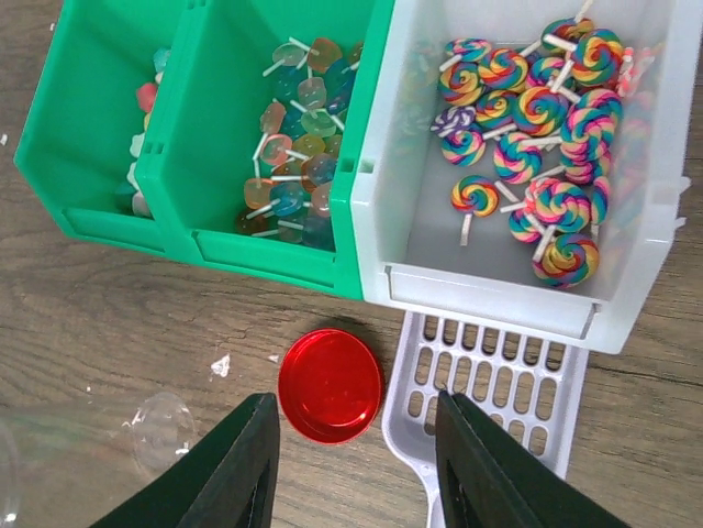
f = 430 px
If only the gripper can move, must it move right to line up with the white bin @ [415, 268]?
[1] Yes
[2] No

[1] Yes

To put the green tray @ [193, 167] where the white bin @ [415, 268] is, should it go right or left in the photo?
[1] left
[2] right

[2] right

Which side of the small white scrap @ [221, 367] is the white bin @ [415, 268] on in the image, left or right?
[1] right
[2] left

[1] right

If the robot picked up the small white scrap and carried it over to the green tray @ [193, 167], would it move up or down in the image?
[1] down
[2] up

[2] up

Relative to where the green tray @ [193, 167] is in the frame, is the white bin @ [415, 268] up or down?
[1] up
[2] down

[2] down

